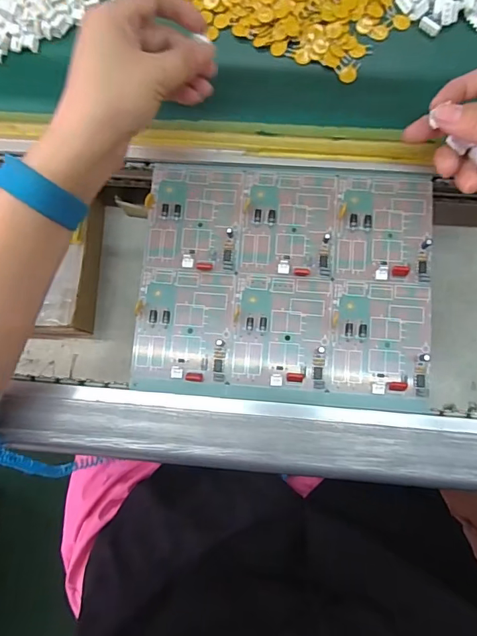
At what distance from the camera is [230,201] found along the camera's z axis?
35.9 centimetres

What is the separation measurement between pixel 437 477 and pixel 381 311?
12.0 centimetres

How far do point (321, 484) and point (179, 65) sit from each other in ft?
1.100

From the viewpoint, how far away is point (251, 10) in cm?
36.1

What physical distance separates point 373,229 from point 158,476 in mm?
296

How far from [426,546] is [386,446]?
0.067 meters

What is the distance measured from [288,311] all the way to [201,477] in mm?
184

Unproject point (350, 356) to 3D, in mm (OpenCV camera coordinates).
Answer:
(83, 28, 337)

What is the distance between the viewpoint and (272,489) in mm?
390

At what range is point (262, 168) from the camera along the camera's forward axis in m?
0.362

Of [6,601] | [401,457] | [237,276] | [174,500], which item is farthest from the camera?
[6,601]

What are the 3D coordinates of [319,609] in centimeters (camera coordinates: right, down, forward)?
(4.7, 16.9, 26.5)

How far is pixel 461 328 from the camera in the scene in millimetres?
438

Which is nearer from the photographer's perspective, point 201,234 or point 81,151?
point 81,151

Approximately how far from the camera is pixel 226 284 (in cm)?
34.9

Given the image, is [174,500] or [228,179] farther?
[174,500]

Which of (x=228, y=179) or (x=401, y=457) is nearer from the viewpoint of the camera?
(x=401, y=457)

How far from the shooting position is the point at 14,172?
0.843 ft

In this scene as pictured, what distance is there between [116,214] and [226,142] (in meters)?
0.163

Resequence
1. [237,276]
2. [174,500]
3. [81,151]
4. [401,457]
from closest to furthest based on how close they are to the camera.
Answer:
[81,151]
[401,457]
[237,276]
[174,500]

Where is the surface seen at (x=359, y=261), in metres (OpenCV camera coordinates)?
(0.092, -0.043, 0.348)

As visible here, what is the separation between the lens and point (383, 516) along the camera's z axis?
1.101ft

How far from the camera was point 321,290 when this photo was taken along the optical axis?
346 millimetres
